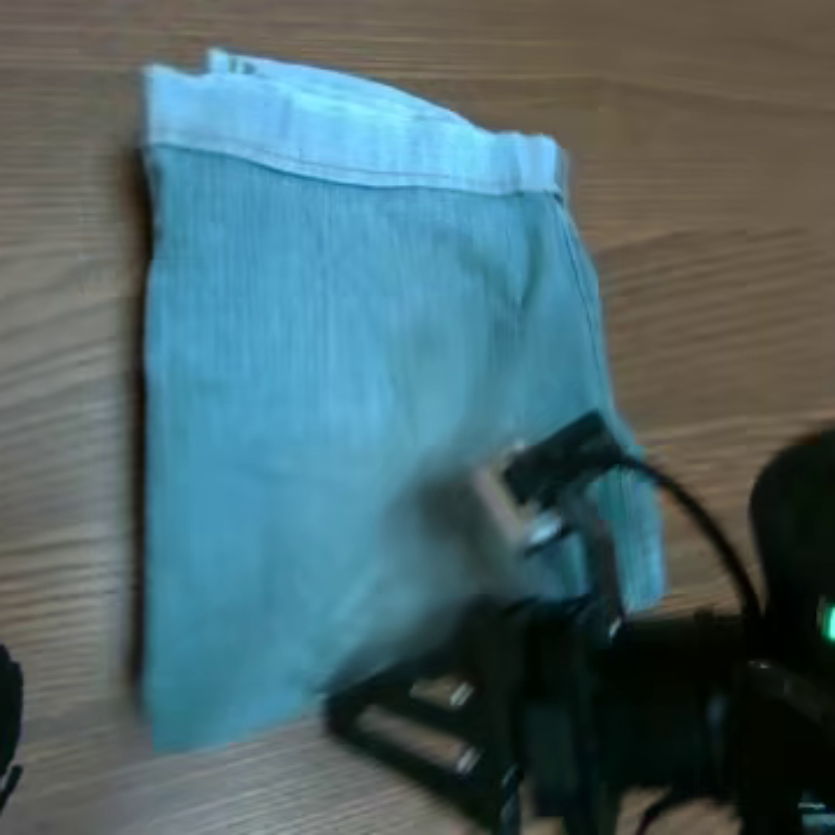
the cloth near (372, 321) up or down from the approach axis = down
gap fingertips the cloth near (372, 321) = 12 inches
